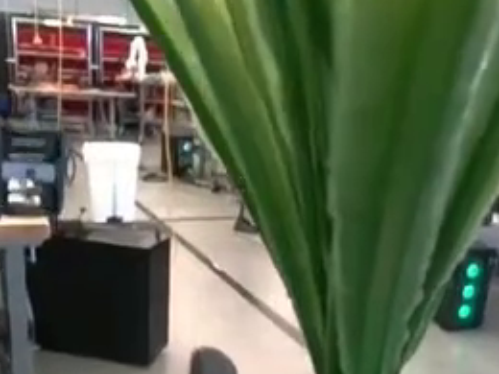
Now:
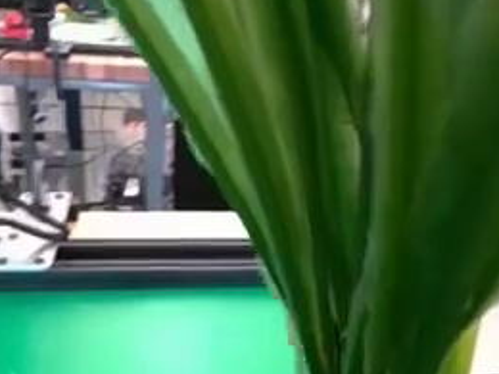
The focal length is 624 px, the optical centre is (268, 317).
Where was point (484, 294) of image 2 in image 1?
moved
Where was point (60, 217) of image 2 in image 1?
out of view
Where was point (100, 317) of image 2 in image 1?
out of view
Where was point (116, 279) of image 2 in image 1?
out of view
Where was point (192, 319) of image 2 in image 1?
out of view
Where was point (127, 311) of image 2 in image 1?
out of view
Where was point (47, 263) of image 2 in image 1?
out of view
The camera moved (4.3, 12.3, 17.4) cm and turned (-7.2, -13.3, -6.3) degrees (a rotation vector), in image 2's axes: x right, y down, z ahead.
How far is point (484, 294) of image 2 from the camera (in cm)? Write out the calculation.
In image 1: it moved, so can't triangulate
Depth by eye ≈ 7.3 cm
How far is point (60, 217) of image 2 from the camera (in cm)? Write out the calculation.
In image 1: out of view, so can't triangulate
Depth by eye ≈ 61.6 cm
